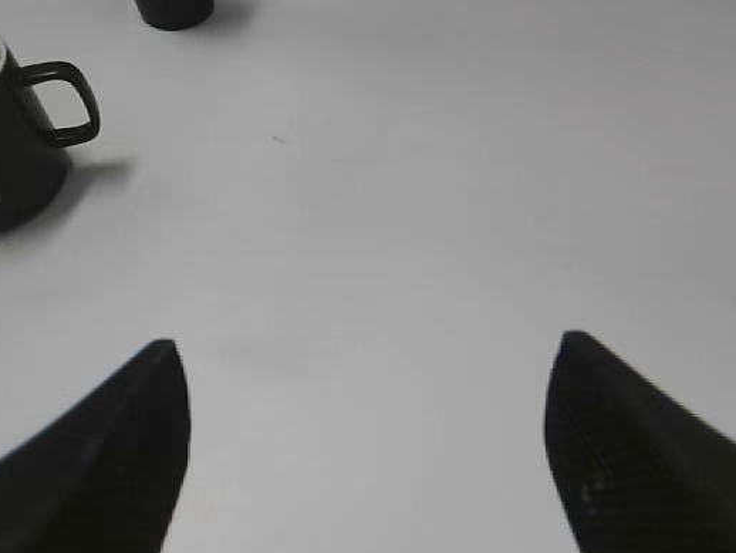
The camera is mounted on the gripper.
[request] Can you tell how far pixel (x=60, y=90) is from the camera? [centimetres]
[reply] 47.6 cm.
[request] Looking at this photo, what's the depth of pixel (x=702, y=549)? [centimetres]
[reply] 7.4 cm.
[request] Pixel (x=661, y=407) — depth? [centimetres]
[reply] 9.4 cm.
[request] For this image, determine the depth of pixel (x=213, y=350). [centimetres]
[reply] 35.6 cm.
[request] Quick one: depth of pixel (x=276, y=518)? [centimetres]
[reply] 30.9 cm.
[request] What distance is there between pixel (x=465, y=438) and pixel (x=276, y=518)? [centimetres]
[reply] 9.2 cm.
[request] Which is nearer to us in this shot, pixel (x=465, y=438) or pixel (x=345, y=36)?
[reply] Pixel (x=465, y=438).
